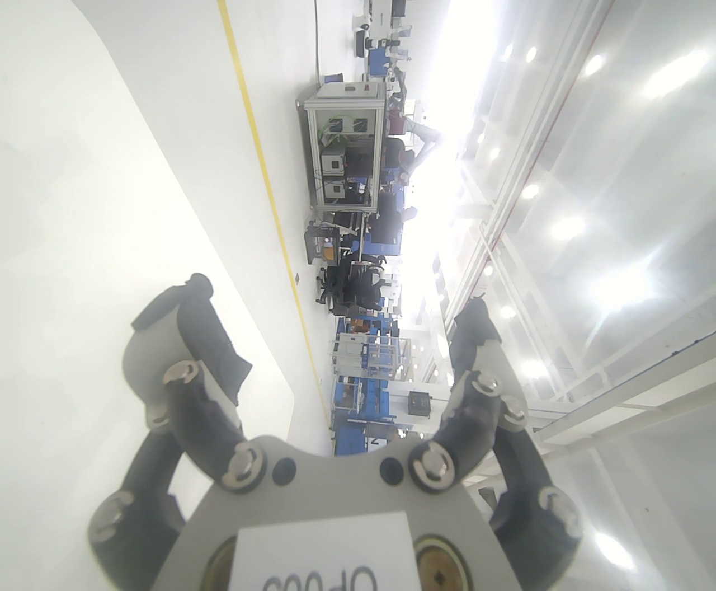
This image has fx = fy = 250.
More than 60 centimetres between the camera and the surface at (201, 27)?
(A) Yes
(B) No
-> A
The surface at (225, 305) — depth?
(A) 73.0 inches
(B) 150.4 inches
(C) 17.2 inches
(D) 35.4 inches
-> C
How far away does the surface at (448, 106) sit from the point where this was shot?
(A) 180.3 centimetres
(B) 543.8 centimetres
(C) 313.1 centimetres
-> B
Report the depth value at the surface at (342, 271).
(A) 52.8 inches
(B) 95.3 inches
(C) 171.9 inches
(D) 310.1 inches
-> C
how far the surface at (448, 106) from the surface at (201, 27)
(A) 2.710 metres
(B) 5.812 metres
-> B
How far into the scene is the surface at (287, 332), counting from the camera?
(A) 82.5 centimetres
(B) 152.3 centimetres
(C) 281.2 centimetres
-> C
